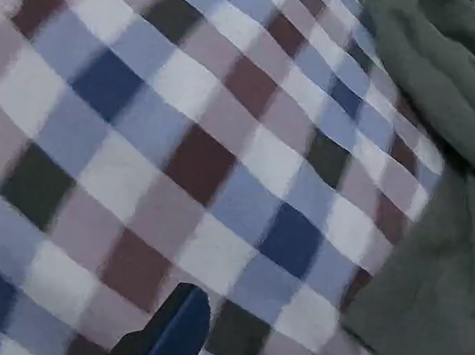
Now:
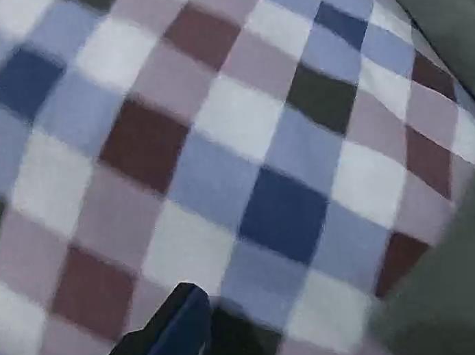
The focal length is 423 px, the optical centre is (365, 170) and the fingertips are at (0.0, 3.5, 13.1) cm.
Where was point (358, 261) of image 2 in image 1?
[334, 284]
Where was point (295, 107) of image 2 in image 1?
[309, 162]
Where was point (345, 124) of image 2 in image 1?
[339, 182]
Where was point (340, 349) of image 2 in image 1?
[312, 347]
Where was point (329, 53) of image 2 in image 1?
[335, 123]
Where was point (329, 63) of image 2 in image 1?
[334, 131]
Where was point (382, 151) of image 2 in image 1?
[361, 207]
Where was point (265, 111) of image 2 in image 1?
[289, 160]
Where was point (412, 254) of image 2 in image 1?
[369, 286]
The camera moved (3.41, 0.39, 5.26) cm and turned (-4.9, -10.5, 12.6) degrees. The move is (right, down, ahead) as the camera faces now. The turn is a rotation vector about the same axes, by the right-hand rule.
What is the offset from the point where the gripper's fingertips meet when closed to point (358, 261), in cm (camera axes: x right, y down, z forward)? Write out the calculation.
Same point in image 1: (334, 284)
Lens distortion: small
Without the rotation = (334, 284) rotated by (4.9, 10.5, -12.6) degrees = (433, 242)
Parallax in x = 433 - 358 = 75 px
Pixels from centre = 433 - 365 = 68 px
Depth = (focal length × move right - pixels from centre × move ahead) / parallax = (423 × 3.41 - 68 × 5.26) / 75 = (1442.43 - 357.68) / 75 = 1084.75 / 75 = 14.5 cm
Right of the camera = (x - centre x) × depth / focal length = (358 - 365) × 14.5 / 423 = -0.2 cm
Down from the camera = (y - centre y) × depth / focal length = (261 - 170) × 14.5 / 423 = 3.1 cm
From the fingertips = (right, down, depth) - fingertips = (-0.2, 3.1, 14.5) - (0.0, 3.5, 13.1) = (-0.2, -0.4, 1.4) cm
Between the fingers? maybe
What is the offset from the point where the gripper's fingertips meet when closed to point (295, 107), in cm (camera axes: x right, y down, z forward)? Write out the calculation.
Same point in image 1: (309, 162)
Lens distortion: small
Without the rotation = (309, 162) rotated by (4.9, 10.5, -12.6) degrees = (382, 130)
Parallax in x = 382 - 295 = 87 px
Pixels from centre = 382 - 365 = 17 px
Depth = (focal length × move right - pixels from centre × move ahead) / parallax = (423 × 3.41 - 17 × 5.26) / 87 = (1442.43 - 89.42) / 87 = 1353.01 / 87 = 15.6 cm
Right of the camera = (x - centre x) × depth / focal length = (295 - 365) × 15.6 / 423 = -2.6 cm
Down from the camera = (y - centre y) × depth / focal length = (107 - 170) × 15.6 / 423 = -2.3 cm
From the fingertips = (right, down, depth) - fingertips = (-2.6, -2.3, 15.6) - (0.0, 3.5, 13.1) = (-2.6, -5.8, 2.5) cm
Between the fingers? no
